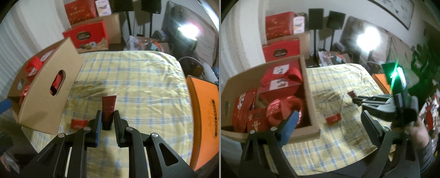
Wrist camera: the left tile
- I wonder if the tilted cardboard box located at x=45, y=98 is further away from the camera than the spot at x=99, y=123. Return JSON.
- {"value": true}
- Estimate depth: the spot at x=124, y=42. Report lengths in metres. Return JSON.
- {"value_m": 0.641}
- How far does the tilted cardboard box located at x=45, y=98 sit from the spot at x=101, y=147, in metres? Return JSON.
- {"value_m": 0.152}
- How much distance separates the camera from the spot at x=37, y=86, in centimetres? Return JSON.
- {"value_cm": 11.7}
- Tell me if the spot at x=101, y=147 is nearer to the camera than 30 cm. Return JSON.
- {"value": true}
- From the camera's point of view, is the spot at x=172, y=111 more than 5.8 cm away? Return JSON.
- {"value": true}
